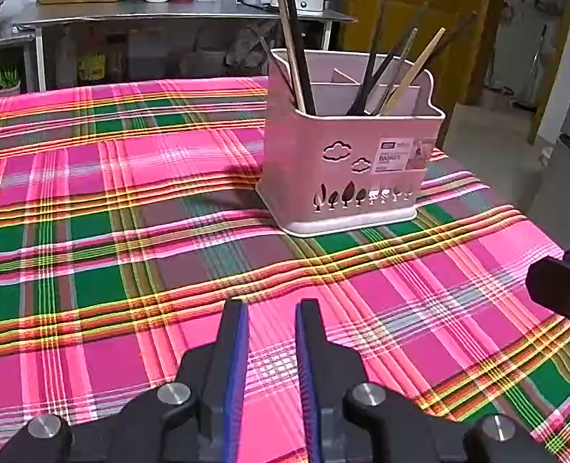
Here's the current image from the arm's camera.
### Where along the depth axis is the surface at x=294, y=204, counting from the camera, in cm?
36.3

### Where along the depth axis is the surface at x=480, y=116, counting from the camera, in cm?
306.0

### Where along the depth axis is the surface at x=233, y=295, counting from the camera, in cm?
30.4

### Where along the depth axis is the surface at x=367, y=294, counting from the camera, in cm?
32.3

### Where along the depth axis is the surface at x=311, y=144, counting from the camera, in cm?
32.3

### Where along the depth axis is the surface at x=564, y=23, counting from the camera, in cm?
226.4

